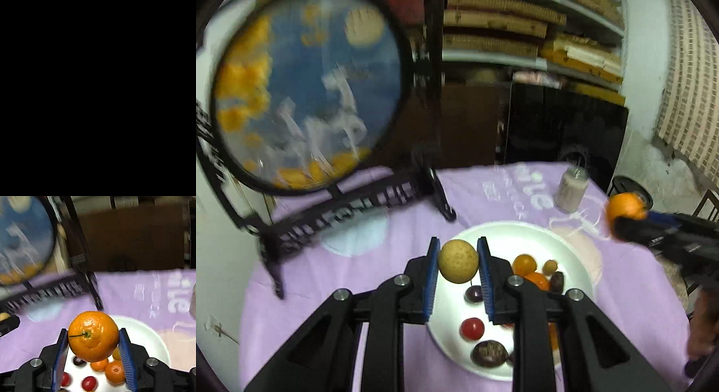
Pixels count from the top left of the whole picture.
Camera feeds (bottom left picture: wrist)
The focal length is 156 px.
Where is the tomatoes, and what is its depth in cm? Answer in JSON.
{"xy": [89, 383], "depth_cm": 25.3}
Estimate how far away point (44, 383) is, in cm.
6.5
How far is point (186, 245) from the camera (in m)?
0.858
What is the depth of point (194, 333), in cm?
29.6
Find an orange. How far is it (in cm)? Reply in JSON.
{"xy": [93, 336], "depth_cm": 10.7}
